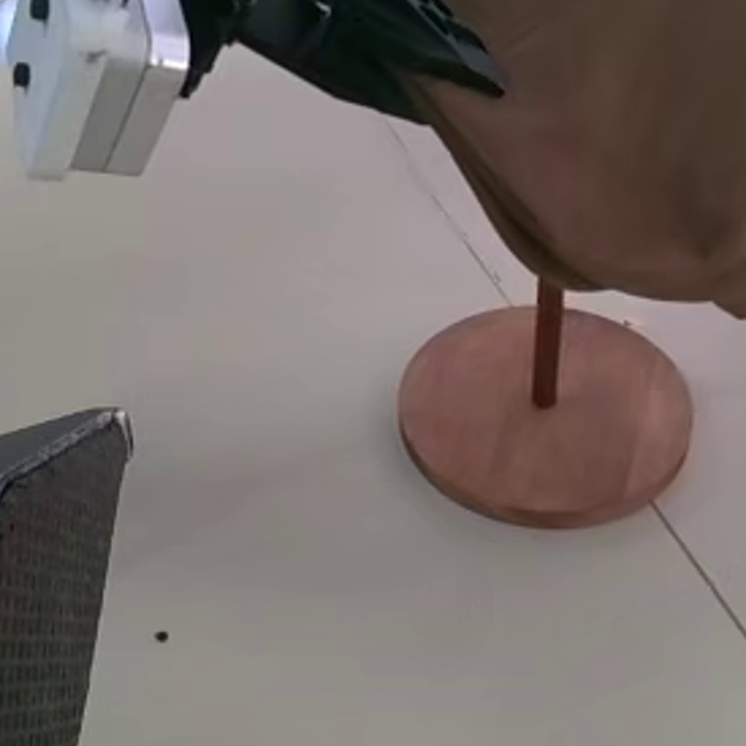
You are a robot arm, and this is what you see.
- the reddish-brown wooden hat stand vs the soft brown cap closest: The soft brown cap
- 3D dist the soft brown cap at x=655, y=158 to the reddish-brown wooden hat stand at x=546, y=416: 7.7 in
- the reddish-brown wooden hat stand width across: 5.4 in
